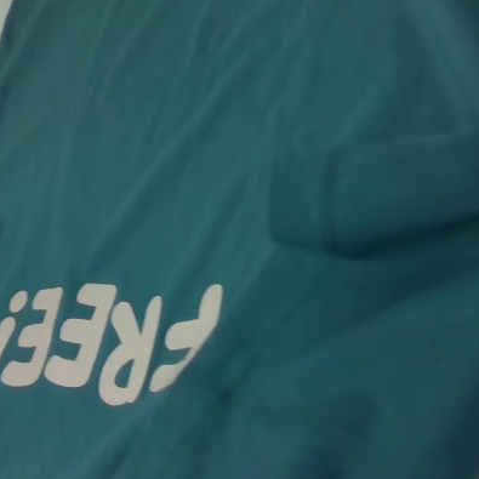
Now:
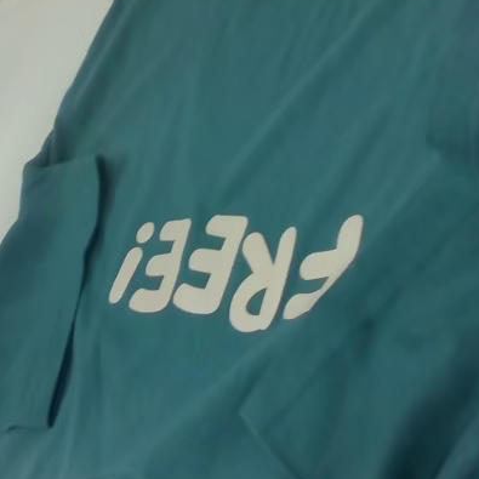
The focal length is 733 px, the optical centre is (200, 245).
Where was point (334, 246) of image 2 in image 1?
[196, 316]
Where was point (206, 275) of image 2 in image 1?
[77, 346]
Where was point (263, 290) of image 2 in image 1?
[131, 361]
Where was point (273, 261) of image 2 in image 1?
[140, 331]
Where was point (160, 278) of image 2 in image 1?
[32, 349]
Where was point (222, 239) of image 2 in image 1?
[92, 308]
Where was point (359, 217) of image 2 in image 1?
[219, 286]
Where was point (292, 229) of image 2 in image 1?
[158, 298]
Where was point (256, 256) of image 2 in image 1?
[124, 326]
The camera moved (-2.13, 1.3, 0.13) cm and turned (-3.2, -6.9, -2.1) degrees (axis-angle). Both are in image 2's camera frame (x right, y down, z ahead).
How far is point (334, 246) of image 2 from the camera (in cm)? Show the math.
Same point in image 1: (196, 316)
Lens distortion: small
With the camera's turn undone = (196, 316) rotated by (3.2, 6.9, 2.1) degrees = (283, 277)
Disparity in x = 283 − 334 = -51 px
Pixels from centre = 283 − 200 = 83 px
Depth = (focal length × move right − pixels from centre × move ahead) / disparity = (733 × (-2.13) − 83 × 0.13) / (-51) = (-1561.29 − 10.79) / (-51) = -1572.08 / (-51) = 30.8 cm
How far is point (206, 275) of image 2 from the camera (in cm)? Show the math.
Same point in image 1: (77, 346)
Lens distortion: small
With the camera's turn undone = (77, 346) rotated by (3.2, 6.9, 2.1) degrees = (164, 301)
Disparity in x = 164 − 206 = -42 px
Pixels from centre = 164 − 200 = -36 px
Depth = (focal length × move right − pixels from centre × move ahead) / disparity = (733 × (-2.13) − (-36) × 0.13) / (-42) = (-1561.29 − (-4.68)) / (-42) = -1556.61 / (-42) = 37.1 cm
